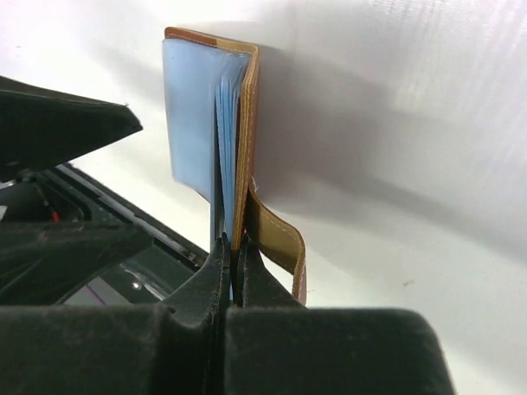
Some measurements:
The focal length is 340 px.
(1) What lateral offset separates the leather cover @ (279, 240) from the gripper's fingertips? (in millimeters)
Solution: right: 15 millimeters
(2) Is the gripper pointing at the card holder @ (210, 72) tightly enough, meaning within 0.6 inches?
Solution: no
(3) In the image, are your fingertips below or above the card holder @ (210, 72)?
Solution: below
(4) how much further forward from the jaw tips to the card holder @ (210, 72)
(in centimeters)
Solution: 9.5 centimeters
